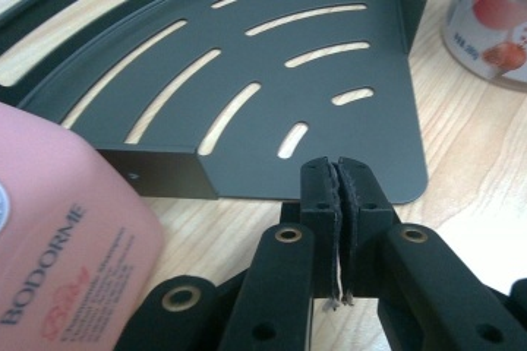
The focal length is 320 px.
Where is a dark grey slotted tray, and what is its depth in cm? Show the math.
Location: (366, 130)
Endpoints: (6, 101), (413, 101)
Size in pixels = 413 − 6 = 407 px
Real size ≈ 22.7 cm
Distance = focal length × real size / size in pixels = 320 × 22.7 / 407 = 17.8 cm
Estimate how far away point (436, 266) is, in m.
0.062
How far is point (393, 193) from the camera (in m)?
0.152
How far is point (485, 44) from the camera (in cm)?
17.6
